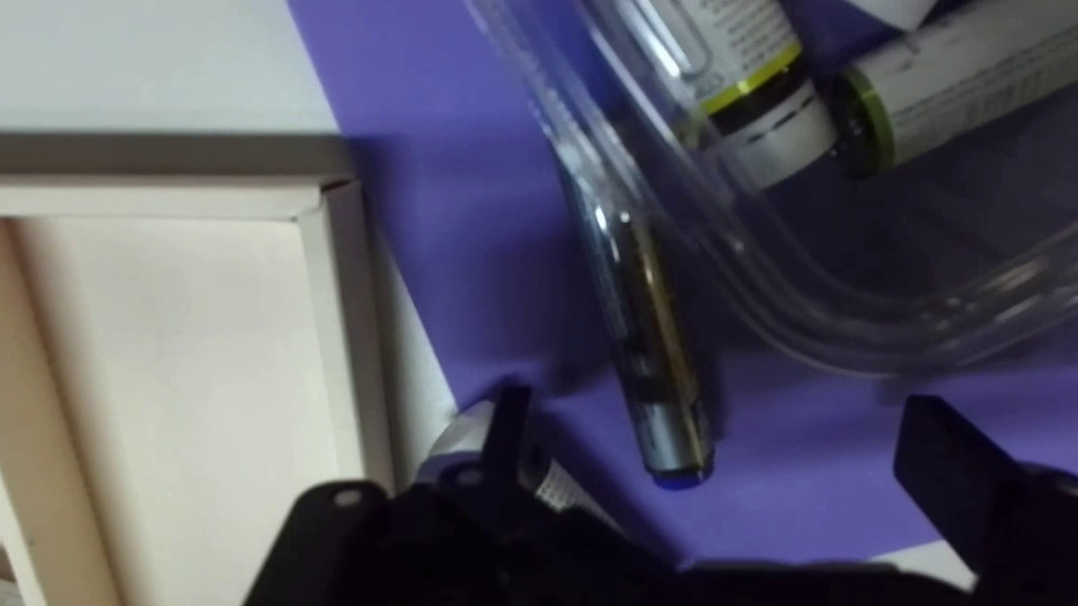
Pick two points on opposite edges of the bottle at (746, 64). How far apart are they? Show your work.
Physical size ≈ 2.3 cm
Edges: (690, 96), (797, 36)
Size in the image = √((797 - 690)² + (96 - 36)²) = 123 px
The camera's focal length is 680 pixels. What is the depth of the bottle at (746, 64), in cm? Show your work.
Depth = focal length · physical size / size in the image = 680 · 2.3 / 123 = 12.7 cm
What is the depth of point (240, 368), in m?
0.176
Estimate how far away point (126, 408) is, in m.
0.180
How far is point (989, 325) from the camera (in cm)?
17.3
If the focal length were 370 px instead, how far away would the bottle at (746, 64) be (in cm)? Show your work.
Depth = focal length · physical size / size in the image = 370 · 2.3 / 123 = 6.9 cm
